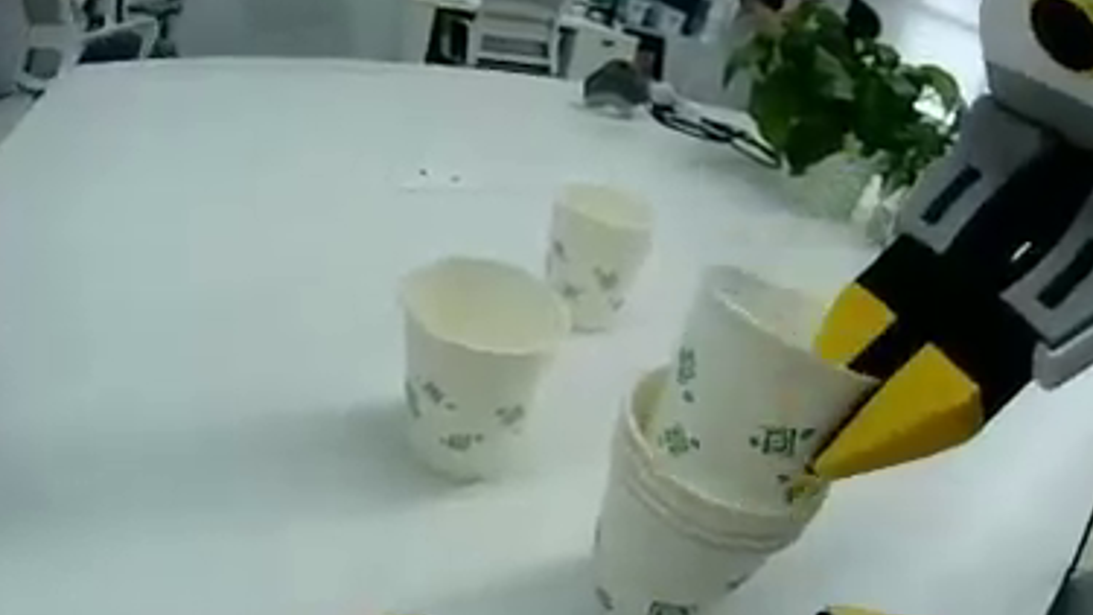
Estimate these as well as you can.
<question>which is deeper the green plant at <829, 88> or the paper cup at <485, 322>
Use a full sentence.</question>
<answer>Comparing the paper cup at <485, 322> and the green plant at <829, 88>, the more distant object is the green plant.</answer>
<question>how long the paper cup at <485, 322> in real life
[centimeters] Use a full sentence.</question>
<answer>The span of the paper cup at <485, 322> along its longest direction is 10.0 cm.</answer>
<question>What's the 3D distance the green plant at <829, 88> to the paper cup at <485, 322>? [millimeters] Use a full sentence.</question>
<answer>Measured point to point, the green plant at <829, 88> and the paper cup at <485, 322> are 688 mm apart.</answer>
